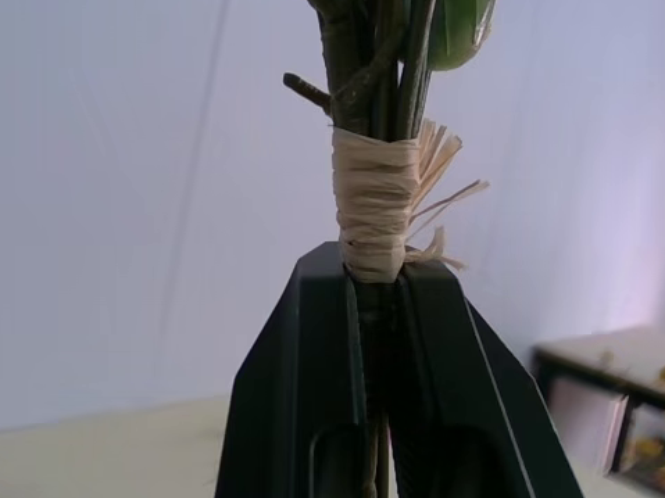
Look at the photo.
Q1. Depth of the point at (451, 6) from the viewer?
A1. 0.077 m

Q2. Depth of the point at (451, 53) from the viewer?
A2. 0.080 m

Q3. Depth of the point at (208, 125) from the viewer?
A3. 0.583 m

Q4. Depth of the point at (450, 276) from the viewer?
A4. 0.081 m

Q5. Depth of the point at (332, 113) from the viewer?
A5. 0.078 m

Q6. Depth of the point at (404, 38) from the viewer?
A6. 0.073 m

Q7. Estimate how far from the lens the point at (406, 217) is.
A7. 0.079 m

